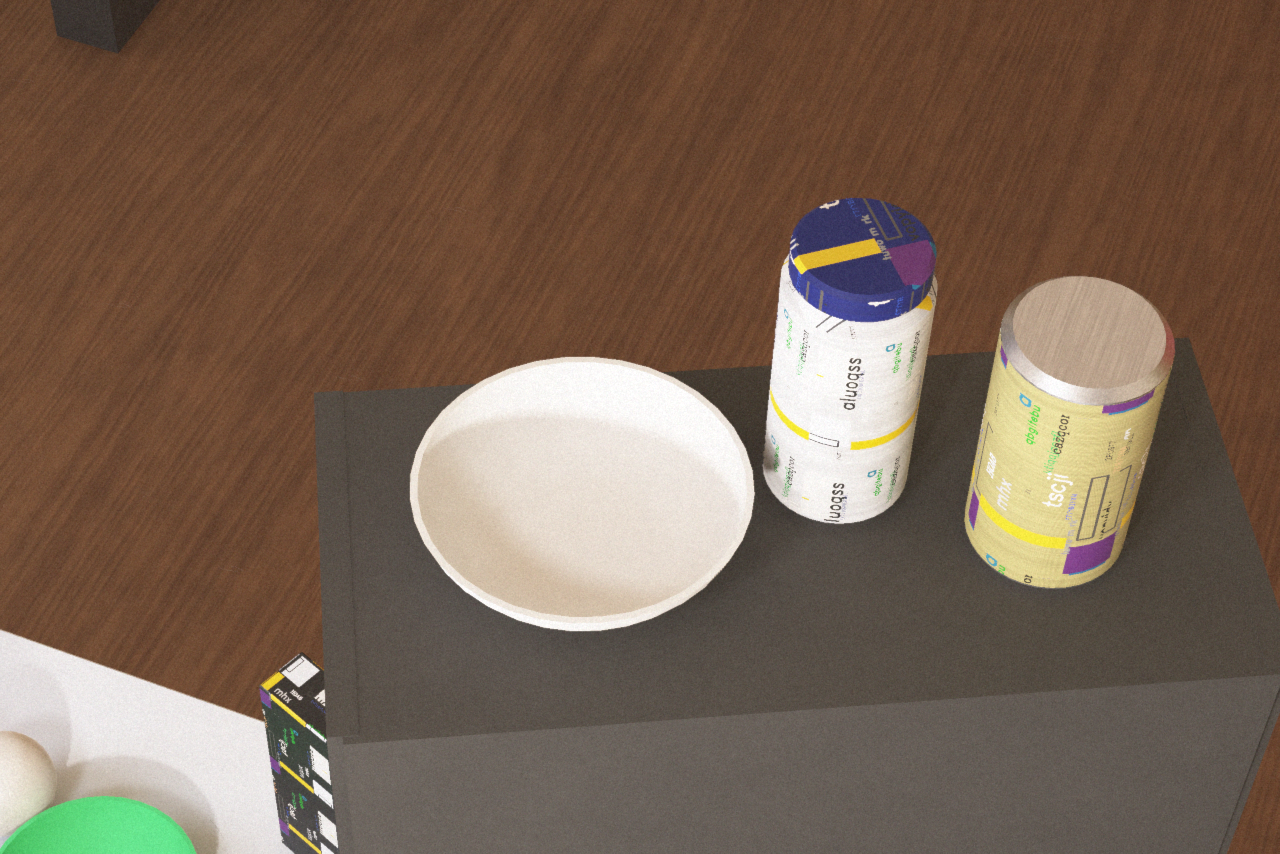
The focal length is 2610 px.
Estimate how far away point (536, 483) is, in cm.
108.3
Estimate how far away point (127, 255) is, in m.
2.929
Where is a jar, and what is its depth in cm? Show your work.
Pixel: (849, 359)
Edges: (773, 353), (924, 368)
Size in pixels = sqrt((924 - 773)^2 + (368 - 353)^2) = 152 px
Real size: about 5.9 cm
Distance = focal length * real size / size in pixels = 2610 * 5.9 / 152 = 101.3 cm
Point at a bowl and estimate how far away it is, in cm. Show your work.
Pixel: (581, 492)
Edges: (410, 494), (753, 494)
Size in pixels = 753 - 410 = 343 px
Real size: about 13.7 cm
Distance = focal length * real size / size in pixels = 2610 * 13.7 / 343 = 104.2 cm
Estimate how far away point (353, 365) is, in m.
2.830
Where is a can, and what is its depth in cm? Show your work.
Pixel: (1067, 430)
Edges: (984, 412), (1147, 452)
Size in pixels = sqrt((1147 - 984)^2 + (452 - 412)^2) = 168 px
Real size: about 6.4 cm
Distance = focal length * real size / size in pixels = 2610 * 6.4 / 168 = 99.4 cm
